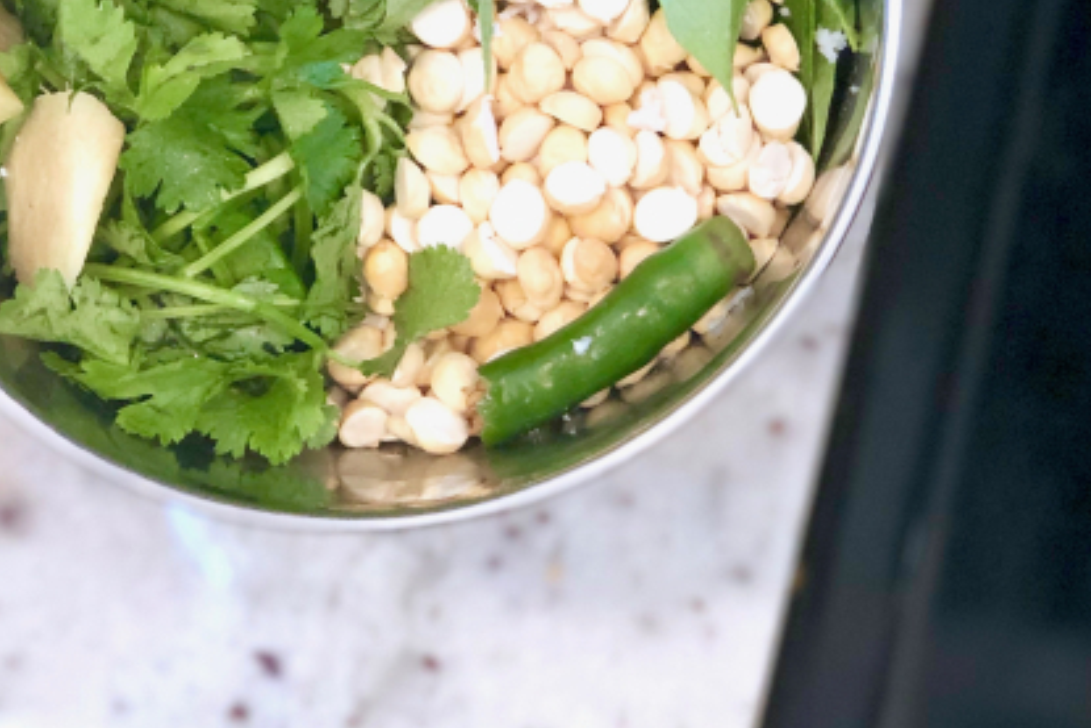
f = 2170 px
The cilantro leaf near [219, 400] is how far from the camera? In cm, please. 25.9 cm
quick check: the surface at [64, 227] or the surface at [506, 534] closer to cam? the surface at [64, 227]
What's the depth to the green chili pepper near [616, 332]? In cm, please. 25.7 cm
What is the depth value of the surface at [692, 206]? In cm, please. 26.7 cm
